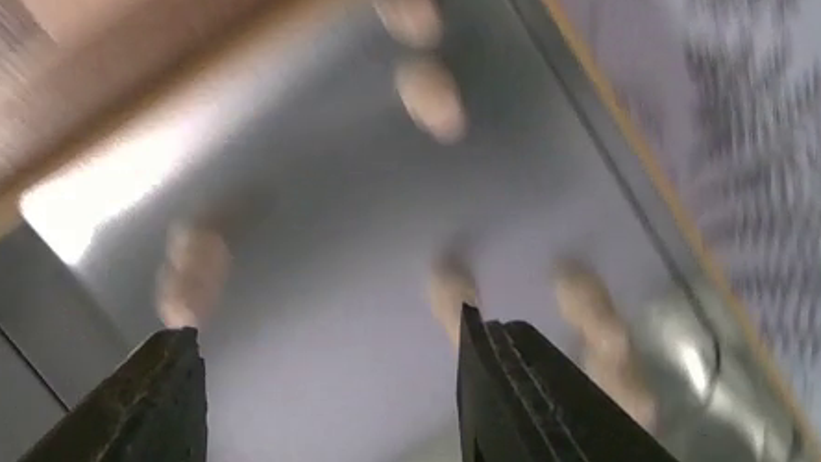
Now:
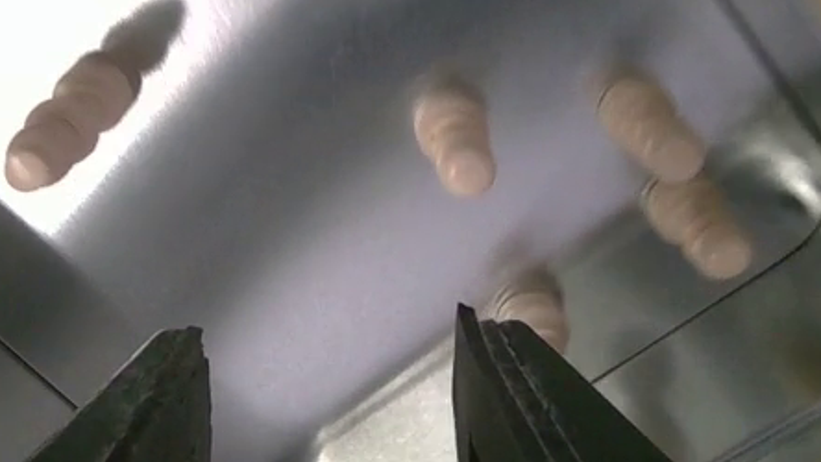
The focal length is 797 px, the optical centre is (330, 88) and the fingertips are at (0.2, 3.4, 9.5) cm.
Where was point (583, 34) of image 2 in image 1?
[550, 239]
